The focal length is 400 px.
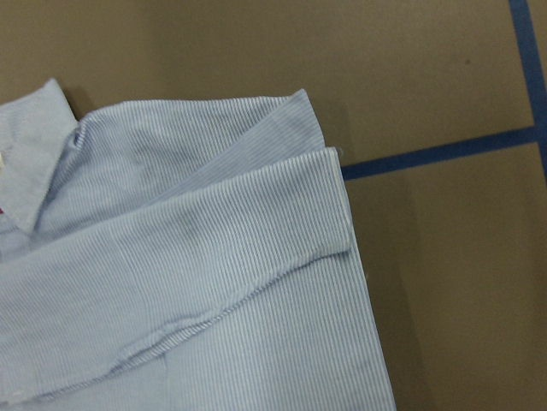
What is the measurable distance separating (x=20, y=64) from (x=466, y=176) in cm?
34.1

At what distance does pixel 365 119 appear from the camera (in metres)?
0.254

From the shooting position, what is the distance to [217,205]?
256mm

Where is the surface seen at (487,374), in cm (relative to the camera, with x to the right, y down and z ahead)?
(13.0, 10.4, 24.0)

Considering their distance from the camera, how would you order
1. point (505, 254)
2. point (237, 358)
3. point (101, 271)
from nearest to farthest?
point (505, 254) < point (237, 358) < point (101, 271)

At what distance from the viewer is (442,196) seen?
245 mm

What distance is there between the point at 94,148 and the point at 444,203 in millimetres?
246

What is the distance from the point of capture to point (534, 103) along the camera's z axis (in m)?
0.232

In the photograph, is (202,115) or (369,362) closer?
(369,362)

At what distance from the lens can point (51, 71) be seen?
1.005 feet

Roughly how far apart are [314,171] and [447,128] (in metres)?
0.086

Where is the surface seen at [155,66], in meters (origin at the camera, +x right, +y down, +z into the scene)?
(-0.086, -0.100, 0.286)

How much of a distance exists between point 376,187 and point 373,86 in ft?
0.211

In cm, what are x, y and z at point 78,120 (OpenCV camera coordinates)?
(-15.0, -6.4, 30.2)

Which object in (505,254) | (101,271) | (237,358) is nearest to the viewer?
(505,254)

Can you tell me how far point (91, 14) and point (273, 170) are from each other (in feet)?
0.625

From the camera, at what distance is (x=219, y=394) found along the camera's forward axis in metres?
0.263

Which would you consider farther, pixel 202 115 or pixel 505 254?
pixel 202 115

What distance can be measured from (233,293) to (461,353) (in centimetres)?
14.7

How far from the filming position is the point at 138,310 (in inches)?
10.98

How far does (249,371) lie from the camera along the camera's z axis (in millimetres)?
260

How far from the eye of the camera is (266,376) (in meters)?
0.258

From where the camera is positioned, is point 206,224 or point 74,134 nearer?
point 206,224
